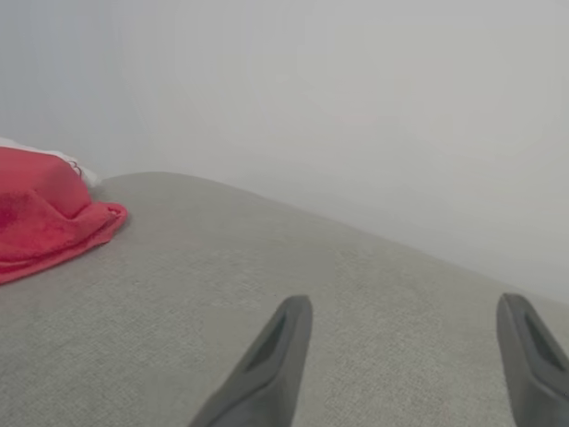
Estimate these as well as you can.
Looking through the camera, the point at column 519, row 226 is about 0.488 metres away.
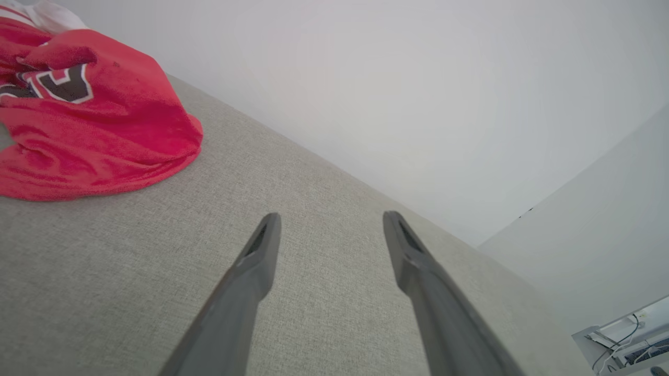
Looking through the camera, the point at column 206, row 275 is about 0.193 metres away.
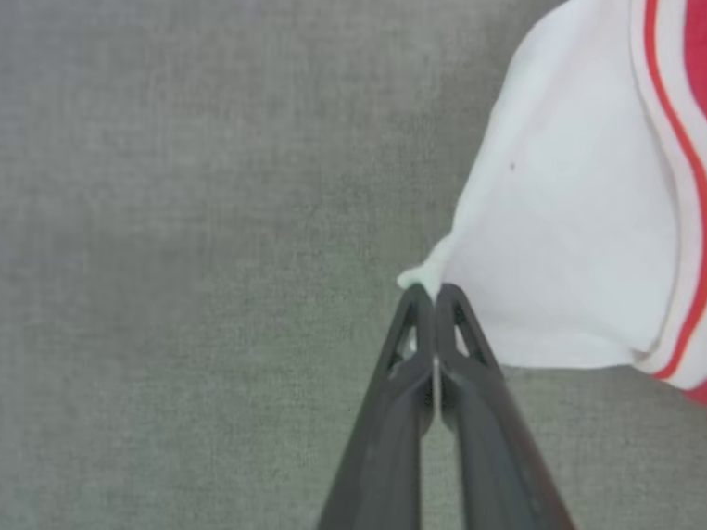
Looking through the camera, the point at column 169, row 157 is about 0.179 metres away.
